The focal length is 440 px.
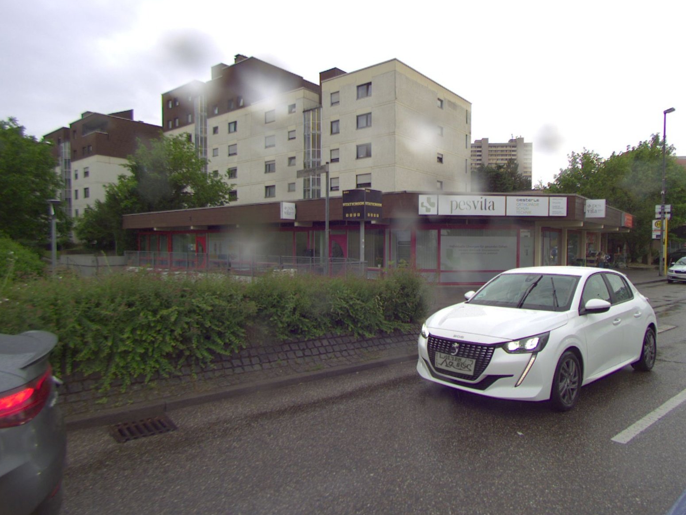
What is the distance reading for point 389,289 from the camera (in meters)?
7.43

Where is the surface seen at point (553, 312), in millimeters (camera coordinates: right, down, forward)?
(2259, 569, 4604)

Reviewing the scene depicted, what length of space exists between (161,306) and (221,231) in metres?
25.3

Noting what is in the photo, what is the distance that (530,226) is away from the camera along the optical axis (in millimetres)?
20914

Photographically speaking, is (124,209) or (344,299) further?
(124,209)

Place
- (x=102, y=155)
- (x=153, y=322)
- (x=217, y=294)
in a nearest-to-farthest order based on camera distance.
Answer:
(x=153, y=322)
(x=217, y=294)
(x=102, y=155)

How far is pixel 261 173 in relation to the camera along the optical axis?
166 ft

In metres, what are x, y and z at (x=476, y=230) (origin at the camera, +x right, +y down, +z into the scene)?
(6.20, -1.18, 20.04)

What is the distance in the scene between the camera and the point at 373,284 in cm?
762

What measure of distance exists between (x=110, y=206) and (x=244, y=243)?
15.5 meters

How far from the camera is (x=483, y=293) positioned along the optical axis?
19.5 feet

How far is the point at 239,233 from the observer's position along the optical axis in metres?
28.3

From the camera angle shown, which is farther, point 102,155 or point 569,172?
point 102,155

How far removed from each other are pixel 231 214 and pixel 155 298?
22.2m

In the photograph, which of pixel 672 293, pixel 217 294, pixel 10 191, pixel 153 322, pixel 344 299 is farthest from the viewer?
pixel 10 191

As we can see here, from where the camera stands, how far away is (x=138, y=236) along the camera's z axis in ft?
122

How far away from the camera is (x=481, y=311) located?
16.1ft

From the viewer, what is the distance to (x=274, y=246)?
26.3 m

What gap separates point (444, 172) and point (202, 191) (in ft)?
79.0

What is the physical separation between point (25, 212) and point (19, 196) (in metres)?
7.30

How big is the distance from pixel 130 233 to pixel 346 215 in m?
29.3

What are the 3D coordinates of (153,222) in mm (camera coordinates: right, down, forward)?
(-13982, -2498, 33105)

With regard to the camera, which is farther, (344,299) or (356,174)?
(356,174)
